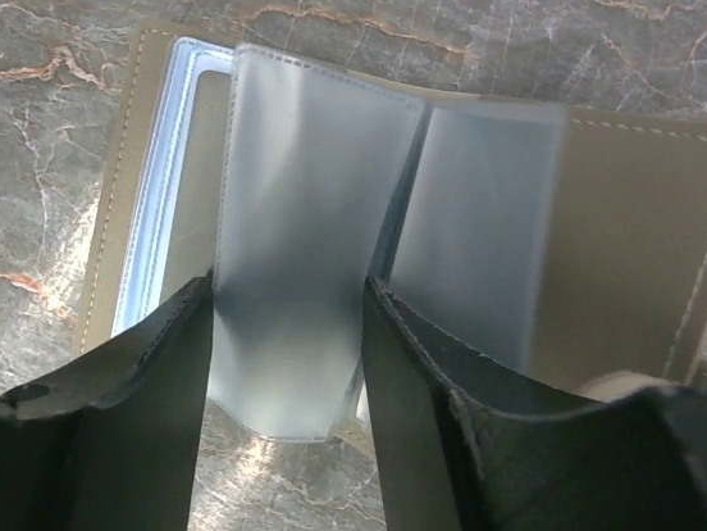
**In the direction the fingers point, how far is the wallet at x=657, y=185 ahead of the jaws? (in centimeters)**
2.0cm

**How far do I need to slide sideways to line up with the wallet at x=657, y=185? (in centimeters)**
9.9cm right

